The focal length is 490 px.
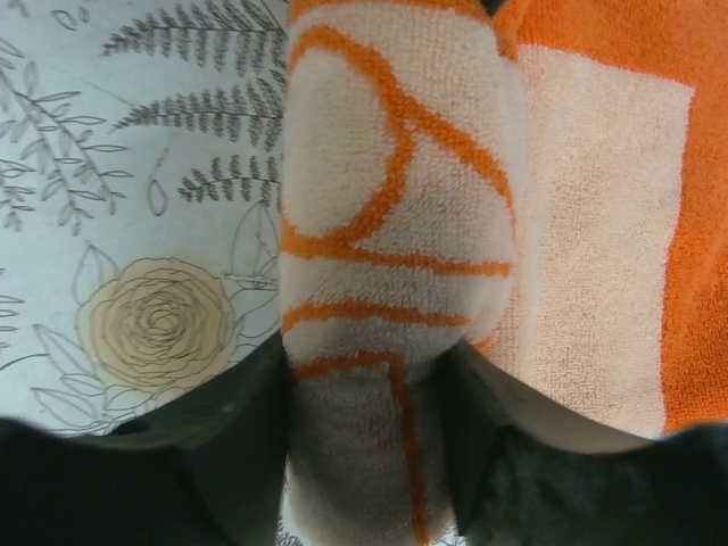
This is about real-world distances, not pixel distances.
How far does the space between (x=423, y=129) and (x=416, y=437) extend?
0.071 m

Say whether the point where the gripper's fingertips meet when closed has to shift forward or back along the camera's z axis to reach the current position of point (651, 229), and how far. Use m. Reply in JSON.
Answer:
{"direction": "forward", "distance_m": 0.025}

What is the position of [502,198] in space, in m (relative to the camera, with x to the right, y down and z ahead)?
(0.033, -0.018, 0.118)

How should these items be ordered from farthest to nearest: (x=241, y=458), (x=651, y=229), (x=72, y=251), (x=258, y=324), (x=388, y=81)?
(x=651, y=229) > (x=258, y=324) > (x=72, y=251) > (x=388, y=81) > (x=241, y=458)

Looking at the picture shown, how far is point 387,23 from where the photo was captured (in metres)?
0.105

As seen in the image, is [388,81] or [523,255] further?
[523,255]

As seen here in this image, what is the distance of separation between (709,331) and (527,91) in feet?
0.401

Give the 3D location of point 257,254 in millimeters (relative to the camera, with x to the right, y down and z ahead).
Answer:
(-31, -6, 146)

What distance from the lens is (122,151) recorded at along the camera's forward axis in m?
0.128

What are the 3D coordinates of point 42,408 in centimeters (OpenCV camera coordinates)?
(-8.6, 3.7, 13.2)

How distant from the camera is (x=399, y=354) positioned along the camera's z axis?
0.114m

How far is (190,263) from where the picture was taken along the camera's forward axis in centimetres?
13.9

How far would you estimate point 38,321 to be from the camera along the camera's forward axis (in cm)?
12.8

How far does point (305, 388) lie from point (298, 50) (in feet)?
0.260

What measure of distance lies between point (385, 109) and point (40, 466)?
0.090 meters

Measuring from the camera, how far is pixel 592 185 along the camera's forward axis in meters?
0.162

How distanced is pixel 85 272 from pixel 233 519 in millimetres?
83

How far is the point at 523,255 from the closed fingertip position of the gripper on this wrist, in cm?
5.6

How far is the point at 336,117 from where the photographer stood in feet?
0.355

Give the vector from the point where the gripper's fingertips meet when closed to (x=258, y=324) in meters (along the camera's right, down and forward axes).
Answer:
(-0.032, -0.003, 0.000)

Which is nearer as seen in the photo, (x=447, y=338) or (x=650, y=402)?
(x=447, y=338)

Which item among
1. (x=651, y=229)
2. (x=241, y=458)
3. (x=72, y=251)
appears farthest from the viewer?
(x=651, y=229)

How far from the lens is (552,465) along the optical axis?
0.053 m

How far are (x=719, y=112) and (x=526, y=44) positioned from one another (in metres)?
0.087

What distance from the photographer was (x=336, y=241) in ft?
0.362

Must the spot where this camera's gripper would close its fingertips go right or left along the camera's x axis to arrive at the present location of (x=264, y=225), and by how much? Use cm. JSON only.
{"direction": "left", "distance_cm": 3.0}

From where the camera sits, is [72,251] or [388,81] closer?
[388,81]
